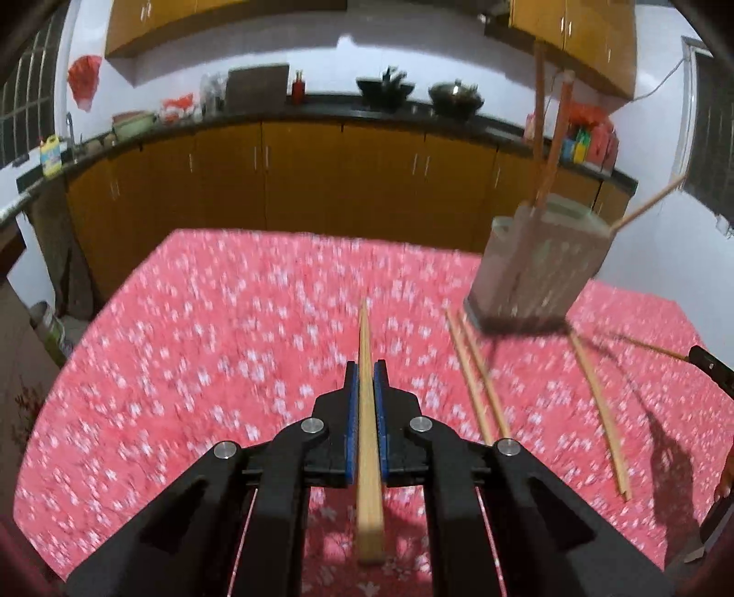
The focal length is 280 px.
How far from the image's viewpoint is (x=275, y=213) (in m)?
1.368

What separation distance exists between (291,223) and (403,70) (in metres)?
1.199

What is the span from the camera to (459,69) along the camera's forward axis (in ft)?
4.237

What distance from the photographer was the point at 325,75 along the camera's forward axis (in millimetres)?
1341

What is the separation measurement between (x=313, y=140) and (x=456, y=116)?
79.5 cm

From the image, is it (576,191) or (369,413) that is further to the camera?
(576,191)

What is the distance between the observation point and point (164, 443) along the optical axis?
0.154m

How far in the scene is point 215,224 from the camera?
1386mm

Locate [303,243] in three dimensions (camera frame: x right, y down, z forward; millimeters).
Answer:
(-86, -76, 382)

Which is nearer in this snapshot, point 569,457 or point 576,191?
point 569,457

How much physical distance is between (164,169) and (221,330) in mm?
1498

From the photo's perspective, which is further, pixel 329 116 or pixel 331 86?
pixel 331 86

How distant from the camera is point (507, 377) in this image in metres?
0.240

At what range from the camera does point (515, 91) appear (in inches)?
52.68

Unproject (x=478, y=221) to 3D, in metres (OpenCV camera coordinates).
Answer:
(0.610, -0.415, 1.413)

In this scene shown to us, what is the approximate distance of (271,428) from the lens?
0.185 metres

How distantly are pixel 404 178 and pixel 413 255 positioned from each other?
1.029m
